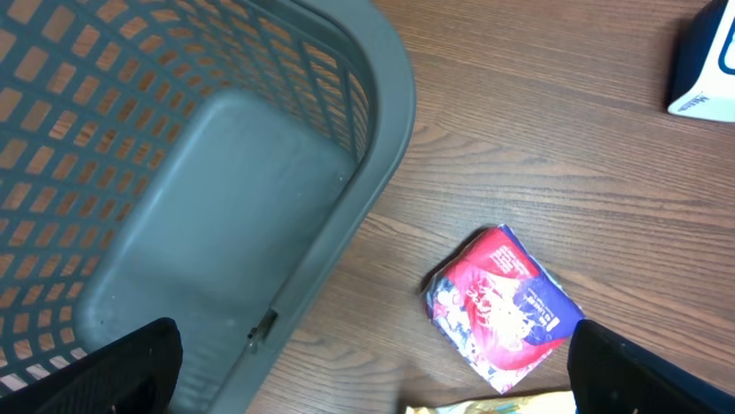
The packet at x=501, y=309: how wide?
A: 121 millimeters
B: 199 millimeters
A
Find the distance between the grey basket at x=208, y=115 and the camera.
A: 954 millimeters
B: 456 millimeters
B
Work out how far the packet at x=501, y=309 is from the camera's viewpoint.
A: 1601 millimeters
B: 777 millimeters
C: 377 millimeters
C
